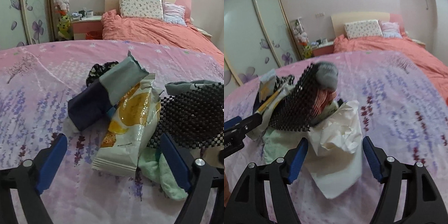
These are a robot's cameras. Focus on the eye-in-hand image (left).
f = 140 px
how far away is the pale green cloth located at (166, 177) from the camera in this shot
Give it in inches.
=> It's 5.0 inches away.
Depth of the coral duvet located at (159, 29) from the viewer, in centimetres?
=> Close to 130.7 centimetres.
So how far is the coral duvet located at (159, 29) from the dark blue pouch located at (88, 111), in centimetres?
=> Straight line: 159.7 centimetres.
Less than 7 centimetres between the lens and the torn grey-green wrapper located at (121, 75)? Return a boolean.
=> false
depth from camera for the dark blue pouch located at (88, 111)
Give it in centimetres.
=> The camera is 16.6 centimetres from the dark blue pouch located at (88, 111).
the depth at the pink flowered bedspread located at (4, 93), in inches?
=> 8.7 inches from the camera.
